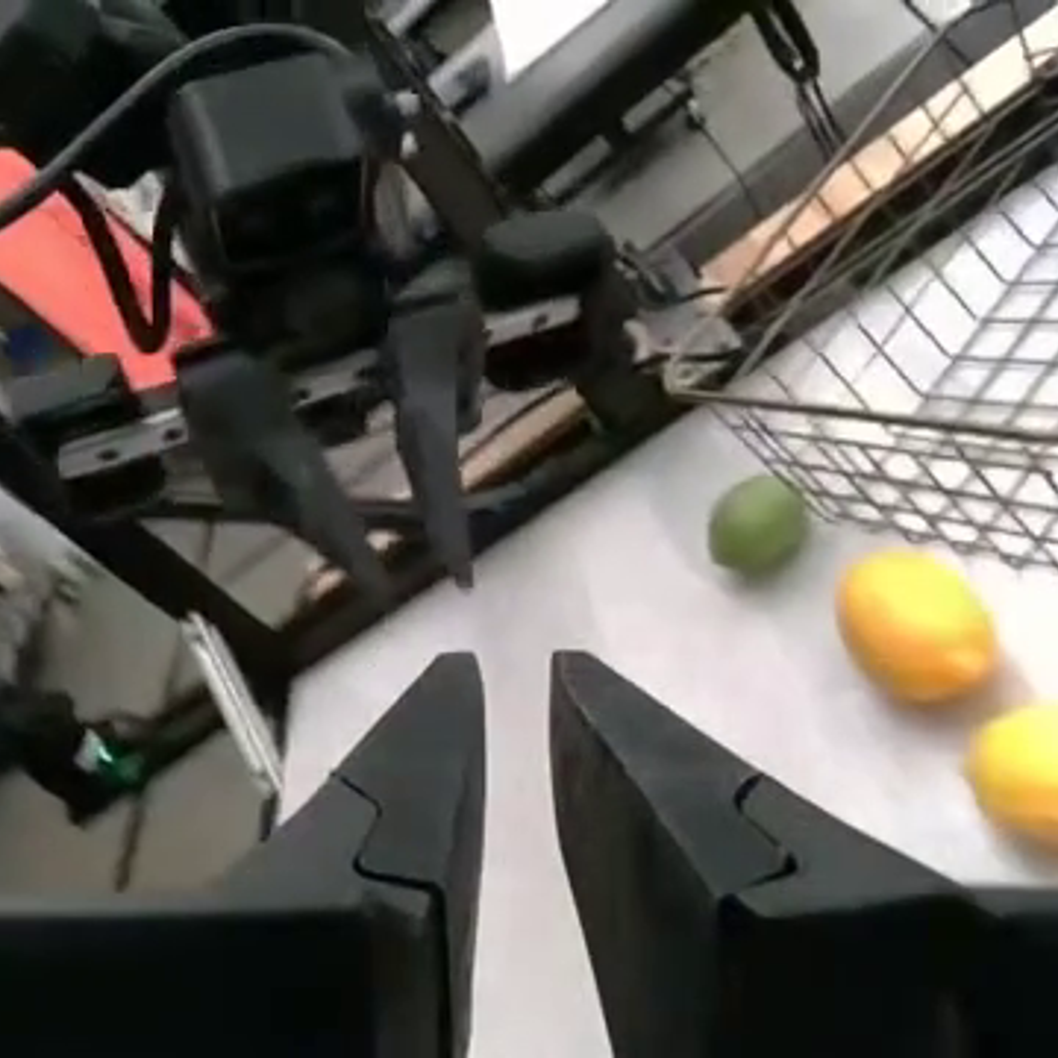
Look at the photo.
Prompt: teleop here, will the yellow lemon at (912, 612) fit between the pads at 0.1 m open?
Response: yes

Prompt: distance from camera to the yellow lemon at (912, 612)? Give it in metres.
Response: 0.392 m

